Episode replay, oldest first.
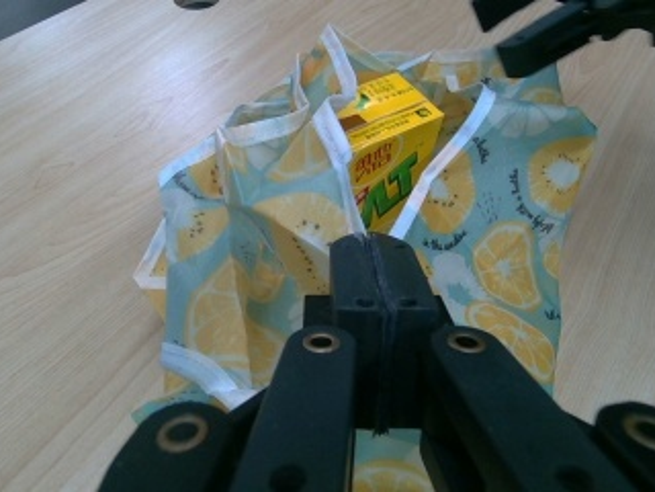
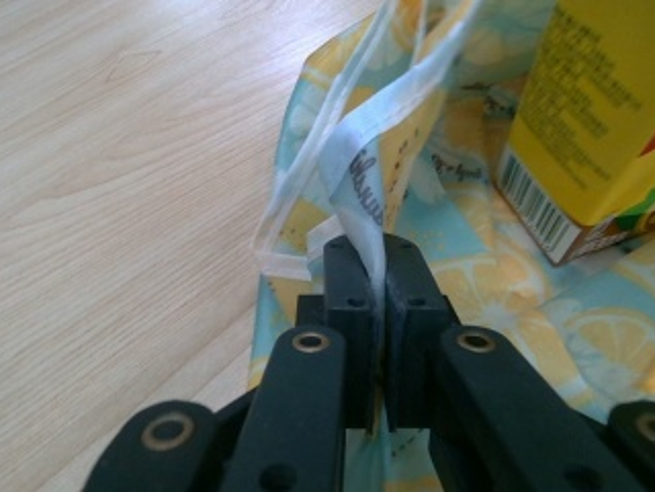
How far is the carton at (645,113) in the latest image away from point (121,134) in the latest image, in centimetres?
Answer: It comes to 19.5 cm.
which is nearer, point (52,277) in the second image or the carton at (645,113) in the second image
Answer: The carton at (645,113) in the second image.
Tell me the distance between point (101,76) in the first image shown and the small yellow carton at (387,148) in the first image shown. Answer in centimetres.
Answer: approx 30.8 cm
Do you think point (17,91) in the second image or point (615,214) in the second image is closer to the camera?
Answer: Pretty sure it's point (615,214) in the second image.
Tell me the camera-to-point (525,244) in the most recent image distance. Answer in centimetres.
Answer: The camera is 15.3 cm from point (525,244) in the most recent image.
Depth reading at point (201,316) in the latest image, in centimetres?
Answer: 15.1 cm or so.
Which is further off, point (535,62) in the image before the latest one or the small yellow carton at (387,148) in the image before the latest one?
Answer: It's point (535,62) in the image before the latest one.
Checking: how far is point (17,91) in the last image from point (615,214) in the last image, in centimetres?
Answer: They're about 27.1 cm apart.
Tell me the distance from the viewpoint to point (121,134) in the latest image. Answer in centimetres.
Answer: About 20.1 cm.
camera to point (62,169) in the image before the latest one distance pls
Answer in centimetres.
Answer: Depth: 32.4 cm.
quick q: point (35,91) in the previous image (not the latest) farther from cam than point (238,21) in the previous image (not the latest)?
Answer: No.
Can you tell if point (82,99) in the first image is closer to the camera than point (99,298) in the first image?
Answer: No.
